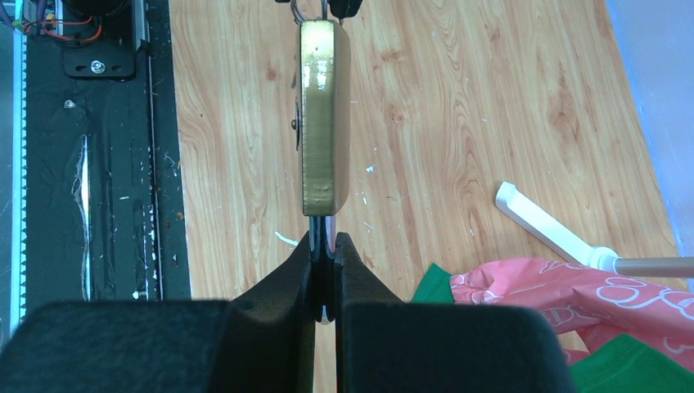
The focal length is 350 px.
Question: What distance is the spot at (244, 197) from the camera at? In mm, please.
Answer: about 409 mm

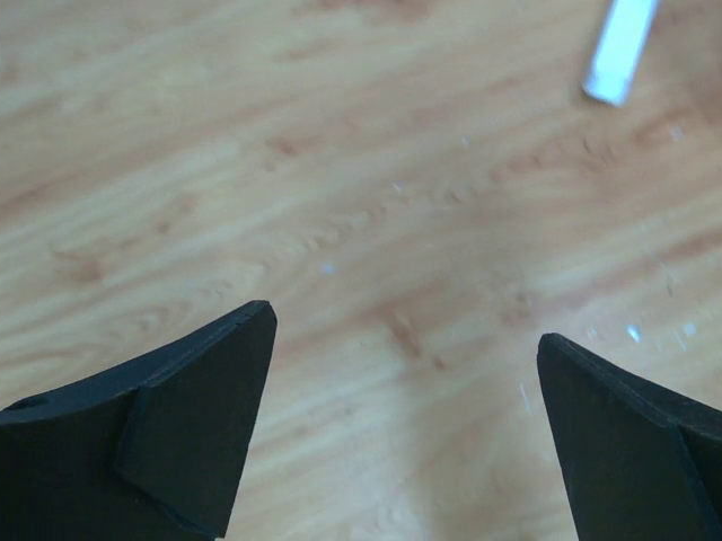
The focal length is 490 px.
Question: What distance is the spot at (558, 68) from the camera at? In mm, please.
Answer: about 379 mm

